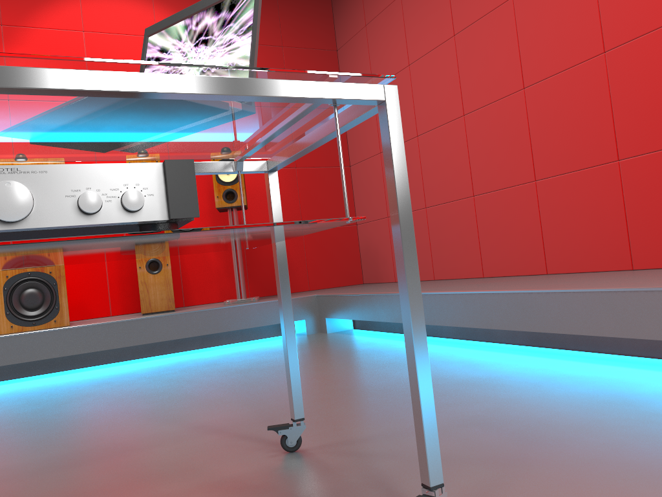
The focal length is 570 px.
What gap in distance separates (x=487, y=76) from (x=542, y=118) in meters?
0.49

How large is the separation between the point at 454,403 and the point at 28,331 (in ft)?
8.44

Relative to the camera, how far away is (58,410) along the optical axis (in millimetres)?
2123

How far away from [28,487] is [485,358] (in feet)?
5.20

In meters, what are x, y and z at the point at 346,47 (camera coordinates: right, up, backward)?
(0.13, 1.66, -4.74)

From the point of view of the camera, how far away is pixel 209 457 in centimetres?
135

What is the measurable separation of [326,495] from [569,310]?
1223 millimetres

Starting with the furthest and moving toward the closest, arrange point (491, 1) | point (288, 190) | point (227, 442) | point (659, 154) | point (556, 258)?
point (288, 190), point (491, 1), point (556, 258), point (659, 154), point (227, 442)

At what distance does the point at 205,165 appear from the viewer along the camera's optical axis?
1.27 metres

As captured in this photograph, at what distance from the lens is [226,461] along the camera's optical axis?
1.30 meters

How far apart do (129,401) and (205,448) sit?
84cm

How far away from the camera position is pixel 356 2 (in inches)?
179

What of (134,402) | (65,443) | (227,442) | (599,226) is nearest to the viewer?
(227,442)

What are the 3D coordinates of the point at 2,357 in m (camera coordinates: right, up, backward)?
(-1.70, -0.56, -2.96)

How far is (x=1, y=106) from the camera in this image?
2.62ft

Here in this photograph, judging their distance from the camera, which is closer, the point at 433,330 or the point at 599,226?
the point at 599,226

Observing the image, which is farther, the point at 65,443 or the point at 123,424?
the point at 123,424

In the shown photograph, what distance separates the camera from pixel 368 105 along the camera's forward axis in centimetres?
90

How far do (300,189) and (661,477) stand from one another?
12.7ft

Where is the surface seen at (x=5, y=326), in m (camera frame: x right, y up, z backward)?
(-1.78, -0.43, -3.13)

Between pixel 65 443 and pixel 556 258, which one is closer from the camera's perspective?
pixel 65 443

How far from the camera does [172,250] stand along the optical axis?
1046mm

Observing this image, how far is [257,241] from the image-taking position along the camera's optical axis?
108cm
